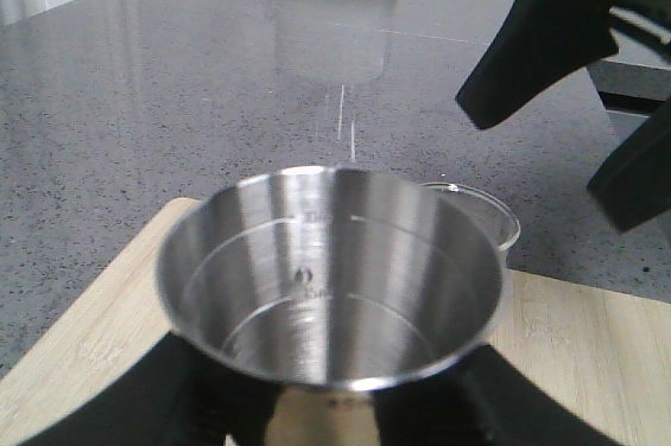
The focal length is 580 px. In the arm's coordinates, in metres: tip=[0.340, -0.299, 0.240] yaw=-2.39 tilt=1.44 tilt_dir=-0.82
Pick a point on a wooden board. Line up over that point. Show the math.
Wooden board: at (620, 360)
Where the gripper would land: (321, 319)
Gap right in the image ~ 0.138 m
Gap up in the image ~ 0.099 m, after correcting for the viewing angle (in raw pixels, the point is below the landing spot)
Image right, in the arm's axes = (cos(yaw), sin(yaw)) = (cos(-2.39), sin(-2.39)) = (-0.731, -0.683)
Image up, in the arm's axes = (-sin(yaw), cos(yaw)) = (0.683, -0.731)
Move = gap right * image right + gap up * image up = 0.138 * (-0.731, -0.683) + 0.099 * (0.683, -0.731) = (-0.033, -0.167) m
New position = tip + move = (0.340, -0.299) + (-0.033, -0.167) = (0.307, -0.466) m
Length of the move = sqrt((-0.033)**2 + (-0.167)**2) = 0.170 m
Lined up before the move (within 0.02 m)? 0.170 >= 0.02, so no
